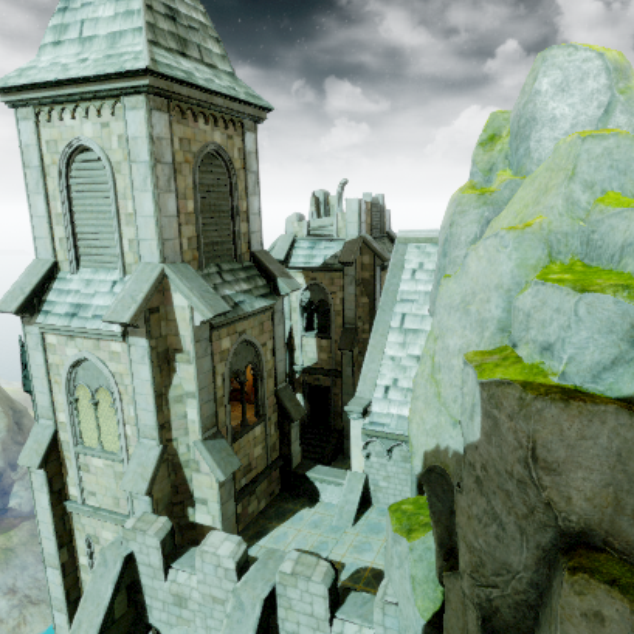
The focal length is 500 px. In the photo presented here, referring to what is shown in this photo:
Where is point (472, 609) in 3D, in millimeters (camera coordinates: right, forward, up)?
(2292, 7099, -4283)

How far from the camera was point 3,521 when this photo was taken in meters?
57.7

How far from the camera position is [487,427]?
234 inches

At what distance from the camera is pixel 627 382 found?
17.3 ft

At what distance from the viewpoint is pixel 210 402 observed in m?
15.1

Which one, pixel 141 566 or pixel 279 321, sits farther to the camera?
pixel 279 321

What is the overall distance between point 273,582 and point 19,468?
61129 mm

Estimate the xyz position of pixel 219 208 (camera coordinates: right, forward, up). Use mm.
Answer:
(-3009, 16180, 3458)

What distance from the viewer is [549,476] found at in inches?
204

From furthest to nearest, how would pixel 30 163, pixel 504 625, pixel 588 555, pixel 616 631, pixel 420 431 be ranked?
1. pixel 30 163
2. pixel 420 431
3. pixel 504 625
4. pixel 588 555
5. pixel 616 631

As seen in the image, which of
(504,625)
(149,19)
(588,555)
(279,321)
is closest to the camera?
(588,555)

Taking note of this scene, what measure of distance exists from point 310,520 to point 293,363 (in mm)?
13126

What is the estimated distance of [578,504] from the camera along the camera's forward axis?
16.7 ft

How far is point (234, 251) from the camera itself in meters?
17.1

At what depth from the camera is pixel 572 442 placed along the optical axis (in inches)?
200

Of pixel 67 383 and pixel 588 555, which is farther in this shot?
pixel 67 383

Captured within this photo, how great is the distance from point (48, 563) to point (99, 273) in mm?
9760

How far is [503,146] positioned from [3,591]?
202ft

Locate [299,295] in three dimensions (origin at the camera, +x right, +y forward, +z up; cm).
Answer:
(-82, 2852, 125)

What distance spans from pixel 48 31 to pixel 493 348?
15.8 metres

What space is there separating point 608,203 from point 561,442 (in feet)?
10.6

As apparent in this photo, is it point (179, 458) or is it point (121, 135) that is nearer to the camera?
point (121, 135)

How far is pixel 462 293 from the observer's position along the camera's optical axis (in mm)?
7918
